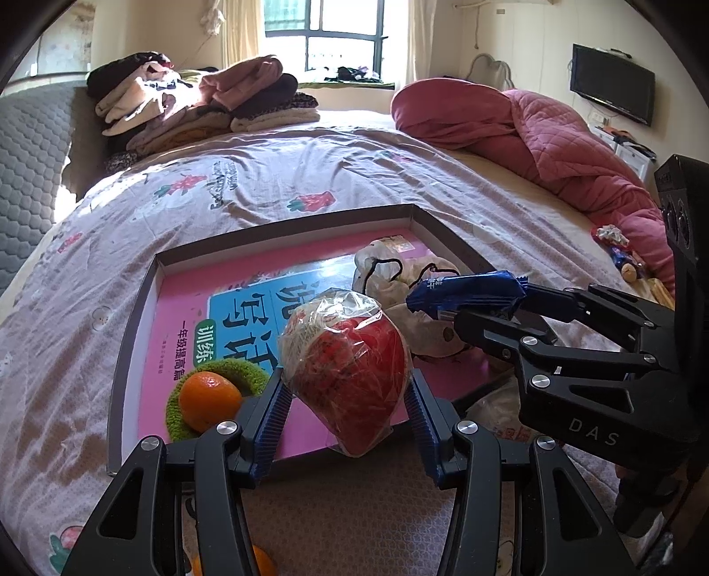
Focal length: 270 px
distance the spot at (254, 518) to the spot at (259, 128) (millimeters): 1165
distance the spot at (262, 171) to the spot at (172, 188) (millimeters): 186
distance the spot at (499, 423) to the spot at (435, 329) (millimeters): 69
the spot at (453, 147) vs the spot at (262, 171) nearer: spot at (262, 171)
the spot at (435, 329) depth (millimeters): 160
